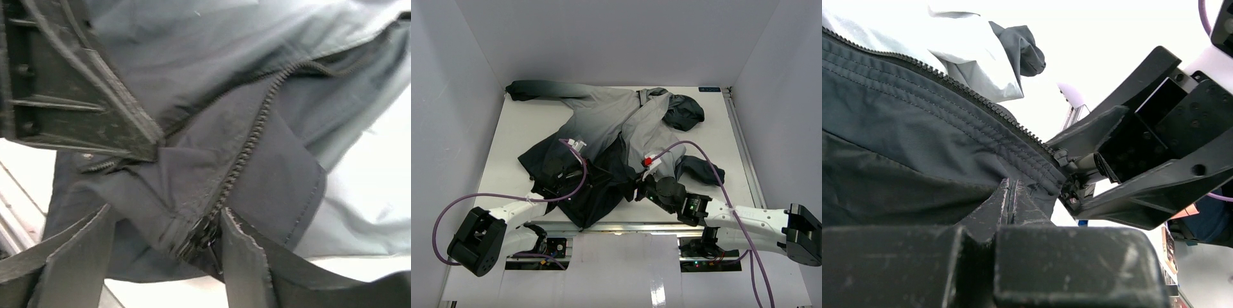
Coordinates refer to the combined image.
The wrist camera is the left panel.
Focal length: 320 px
Operator: Is the zipper located at (244, 155) positioned to the left or right of the gripper in this frame?
Robot: right
Operator: How far is the zipper located at (244, 155) from me, looking through this camera, in millimetres?
Robot: 167
